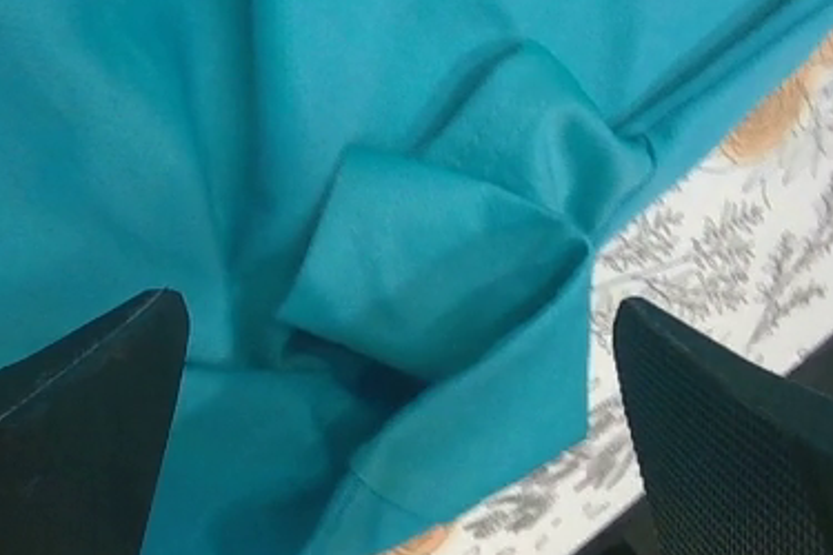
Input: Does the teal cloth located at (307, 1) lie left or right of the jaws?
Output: Left, no doubt.
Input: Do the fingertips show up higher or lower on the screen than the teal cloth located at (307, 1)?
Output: In the picture, the fingertips appear lower than the teal cloth located at (307, 1).
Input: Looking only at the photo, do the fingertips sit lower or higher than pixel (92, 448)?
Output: In the photo, the fingertips appear higher than pixel (92, 448).
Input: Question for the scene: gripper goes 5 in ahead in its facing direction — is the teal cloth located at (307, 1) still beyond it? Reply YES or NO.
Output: NO
